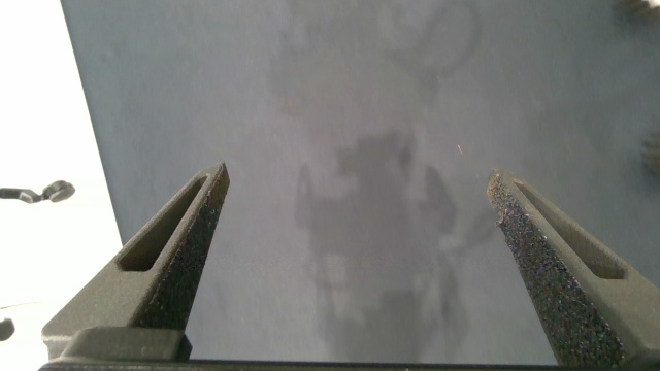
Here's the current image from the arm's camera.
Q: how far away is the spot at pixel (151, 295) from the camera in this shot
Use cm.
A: ~7.1 cm
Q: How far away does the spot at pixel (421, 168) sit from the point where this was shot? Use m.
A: ~0.277 m
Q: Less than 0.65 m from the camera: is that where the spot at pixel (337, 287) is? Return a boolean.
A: True
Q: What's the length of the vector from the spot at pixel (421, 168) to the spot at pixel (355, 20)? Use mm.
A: ~131 mm
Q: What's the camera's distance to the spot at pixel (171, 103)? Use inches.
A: ~11.6 in
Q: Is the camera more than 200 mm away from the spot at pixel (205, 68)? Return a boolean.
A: True
